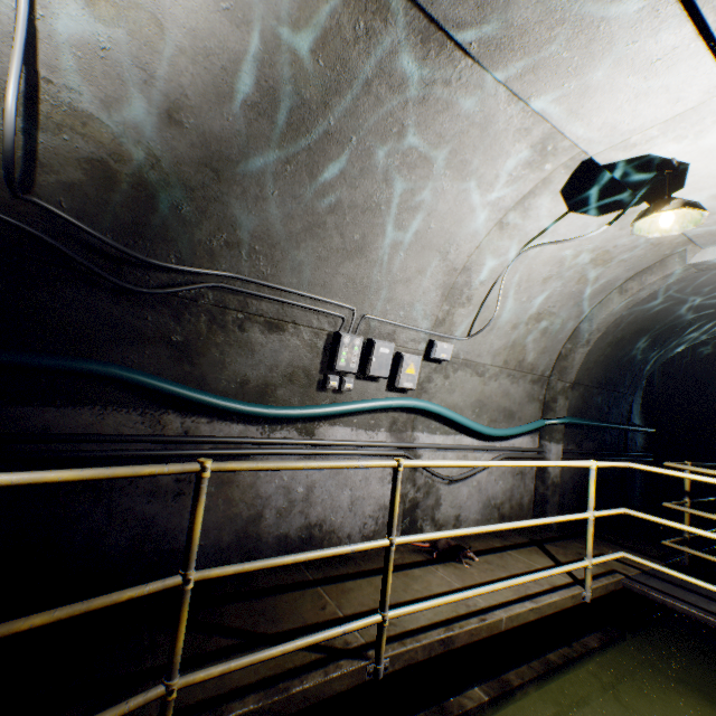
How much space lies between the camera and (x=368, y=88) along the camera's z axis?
2416mm

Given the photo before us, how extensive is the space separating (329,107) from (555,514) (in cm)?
586

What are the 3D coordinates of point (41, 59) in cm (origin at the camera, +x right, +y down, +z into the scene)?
(-163, -154, 185)

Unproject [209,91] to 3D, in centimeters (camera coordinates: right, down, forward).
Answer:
(-92, -166, 223)

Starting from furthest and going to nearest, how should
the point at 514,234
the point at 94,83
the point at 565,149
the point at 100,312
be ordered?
1. the point at 514,234
2. the point at 565,149
3. the point at 100,312
4. the point at 94,83

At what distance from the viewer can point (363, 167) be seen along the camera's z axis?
287cm

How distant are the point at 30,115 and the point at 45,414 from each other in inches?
68.6

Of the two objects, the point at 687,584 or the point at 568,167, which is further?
the point at 687,584

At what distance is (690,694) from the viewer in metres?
3.66

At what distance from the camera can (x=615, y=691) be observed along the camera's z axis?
141 inches

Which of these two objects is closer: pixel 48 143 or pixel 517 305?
pixel 48 143

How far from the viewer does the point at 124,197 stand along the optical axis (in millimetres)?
2361

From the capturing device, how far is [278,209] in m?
2.88

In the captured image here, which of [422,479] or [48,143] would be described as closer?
[48,143]

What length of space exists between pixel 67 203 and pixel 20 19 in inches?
33.8

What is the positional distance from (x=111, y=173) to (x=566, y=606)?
5.09m

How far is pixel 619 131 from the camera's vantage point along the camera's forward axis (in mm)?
2604

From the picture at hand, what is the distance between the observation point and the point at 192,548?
1650 millimetres

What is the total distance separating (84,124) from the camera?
6.81 feet

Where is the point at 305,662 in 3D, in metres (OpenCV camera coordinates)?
(-0.32, 1.85, 2.17)

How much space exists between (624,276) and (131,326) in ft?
18.6

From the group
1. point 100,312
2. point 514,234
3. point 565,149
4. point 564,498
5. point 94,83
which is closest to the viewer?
point 94,83

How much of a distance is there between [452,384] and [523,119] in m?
2.81
